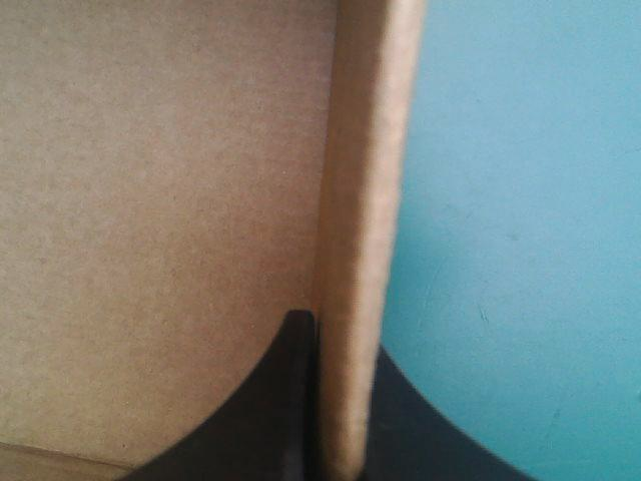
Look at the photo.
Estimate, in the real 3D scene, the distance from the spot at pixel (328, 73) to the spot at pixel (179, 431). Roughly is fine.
Roughly 13cm.

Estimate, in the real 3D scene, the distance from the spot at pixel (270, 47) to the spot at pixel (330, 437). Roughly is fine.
Roughly 12cm.

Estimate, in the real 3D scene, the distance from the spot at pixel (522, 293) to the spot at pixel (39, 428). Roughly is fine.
Roughly 20cm.

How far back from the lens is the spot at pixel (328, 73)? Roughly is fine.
Roughly 16cm.

